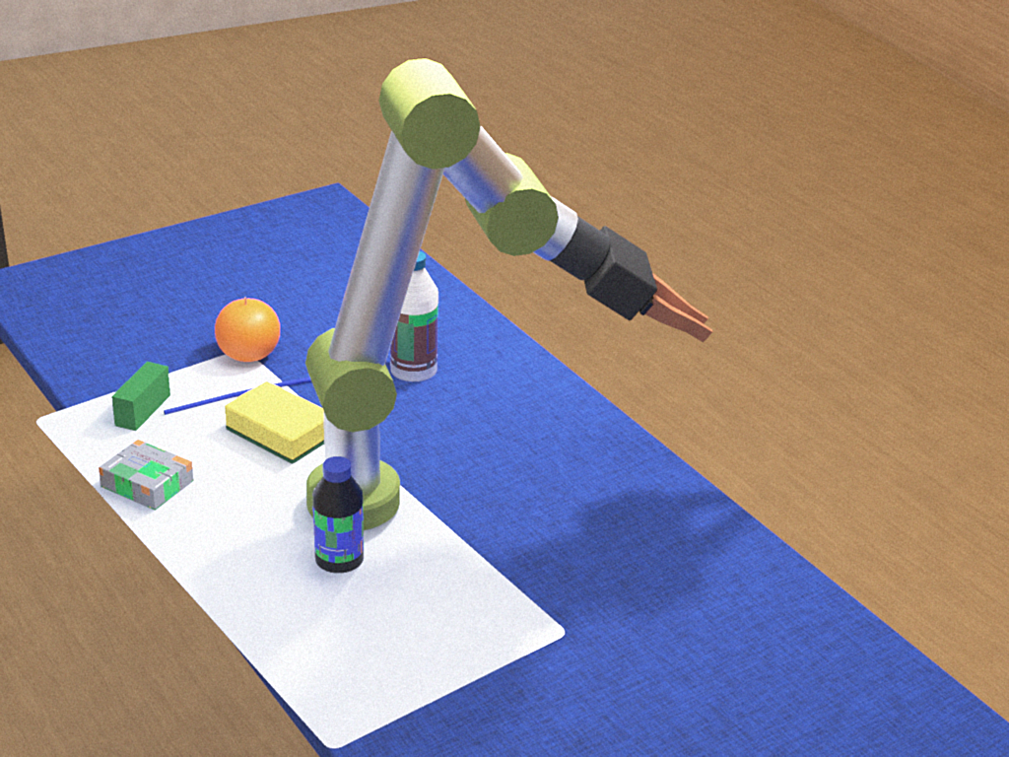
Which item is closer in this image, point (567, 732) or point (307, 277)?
point (567, 732)

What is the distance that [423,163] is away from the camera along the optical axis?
1.690 meters

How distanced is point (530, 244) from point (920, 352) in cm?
224.0

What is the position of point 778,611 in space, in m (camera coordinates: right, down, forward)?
(0.295, 0.250, 1.816)

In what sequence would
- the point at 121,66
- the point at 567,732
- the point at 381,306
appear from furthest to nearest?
the point at 121,66
the point at 381,306
the point at 567,732

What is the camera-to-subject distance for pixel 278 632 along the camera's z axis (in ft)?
5.787

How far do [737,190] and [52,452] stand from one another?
6.595 feet

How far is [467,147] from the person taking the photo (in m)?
1.696

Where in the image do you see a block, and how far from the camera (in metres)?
[141, 396], 2.053 metres

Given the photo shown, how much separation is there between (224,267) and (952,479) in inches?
68.38

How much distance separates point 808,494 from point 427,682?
1845mm

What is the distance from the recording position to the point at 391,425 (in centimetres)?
208.8

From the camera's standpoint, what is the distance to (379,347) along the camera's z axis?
1809 mm

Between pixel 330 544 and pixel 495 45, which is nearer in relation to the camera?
pixel 330 544

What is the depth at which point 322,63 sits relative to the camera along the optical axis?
5.196 m

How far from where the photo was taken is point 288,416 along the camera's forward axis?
2.033 metres

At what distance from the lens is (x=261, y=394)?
2.070 m

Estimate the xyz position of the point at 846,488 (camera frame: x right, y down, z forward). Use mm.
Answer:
(696, 223, 3437)

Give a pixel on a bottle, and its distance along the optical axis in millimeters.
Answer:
(417, 329), 2130 millimeters
